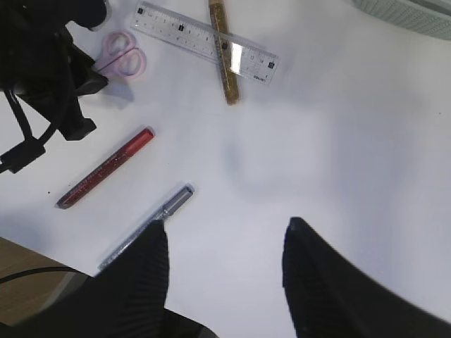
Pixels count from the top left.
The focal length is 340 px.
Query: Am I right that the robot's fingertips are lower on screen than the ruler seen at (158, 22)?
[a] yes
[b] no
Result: [a] yes
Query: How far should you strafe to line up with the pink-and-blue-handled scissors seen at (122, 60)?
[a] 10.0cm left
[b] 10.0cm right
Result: [a] 10.0cm left
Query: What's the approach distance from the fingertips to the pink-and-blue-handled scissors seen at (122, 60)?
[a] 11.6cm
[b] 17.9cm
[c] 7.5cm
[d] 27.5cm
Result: [d] 27.5cm
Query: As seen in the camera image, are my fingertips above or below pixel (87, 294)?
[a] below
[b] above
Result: [b] above
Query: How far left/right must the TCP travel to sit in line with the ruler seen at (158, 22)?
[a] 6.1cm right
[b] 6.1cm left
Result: [b] 6.1cm left
